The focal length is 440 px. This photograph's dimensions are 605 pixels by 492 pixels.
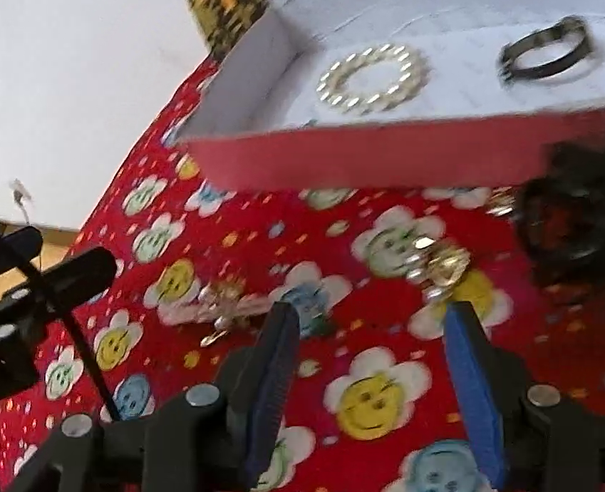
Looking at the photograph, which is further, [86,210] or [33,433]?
[86,210]

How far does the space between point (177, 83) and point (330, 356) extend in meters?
0.50

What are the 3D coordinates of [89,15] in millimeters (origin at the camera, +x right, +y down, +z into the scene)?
(-317, -312, 506)

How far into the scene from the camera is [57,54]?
59.6 cm

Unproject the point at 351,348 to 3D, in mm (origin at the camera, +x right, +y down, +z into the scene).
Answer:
(20, 44, 185)

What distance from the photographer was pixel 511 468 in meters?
0.06

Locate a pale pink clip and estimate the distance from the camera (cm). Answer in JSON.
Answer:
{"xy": [224, 311], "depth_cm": 21.1}

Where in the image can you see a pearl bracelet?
(372,80)

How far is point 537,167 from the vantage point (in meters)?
0.17

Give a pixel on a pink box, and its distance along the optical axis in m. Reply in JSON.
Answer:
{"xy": [438, 154], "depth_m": 0.189}

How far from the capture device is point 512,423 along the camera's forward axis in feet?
0.23

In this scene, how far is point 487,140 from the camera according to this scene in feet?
0.56

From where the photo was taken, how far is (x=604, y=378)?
0.13 m

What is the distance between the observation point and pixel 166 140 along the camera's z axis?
36.6 cm

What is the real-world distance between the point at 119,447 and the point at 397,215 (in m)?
0.17

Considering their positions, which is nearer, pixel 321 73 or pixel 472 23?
pixel 472 23

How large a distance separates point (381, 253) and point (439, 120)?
69 millimetres

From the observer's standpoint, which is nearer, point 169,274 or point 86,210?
point 169,274

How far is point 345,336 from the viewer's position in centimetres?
18.9

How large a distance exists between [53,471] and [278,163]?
197mm
